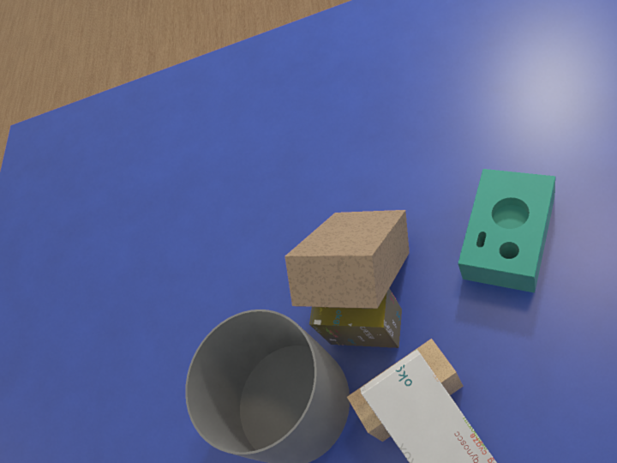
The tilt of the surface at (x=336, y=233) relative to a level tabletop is 46°.
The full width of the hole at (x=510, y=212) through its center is 3.5 centimeters.
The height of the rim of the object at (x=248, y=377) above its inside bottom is 10.4 centimeters.
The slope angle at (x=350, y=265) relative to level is 44°.
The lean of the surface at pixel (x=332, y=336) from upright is 0°.
